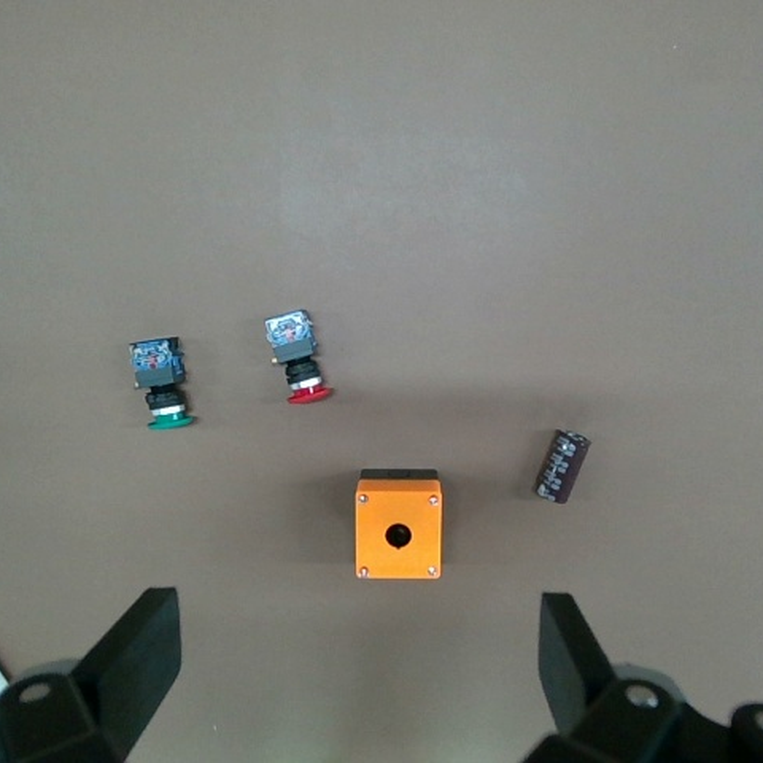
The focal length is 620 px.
1. What is the depth gap between the gripper fingertips and the orange box at (399, 501), along the approach direction only? [cm]
34.0 cm.
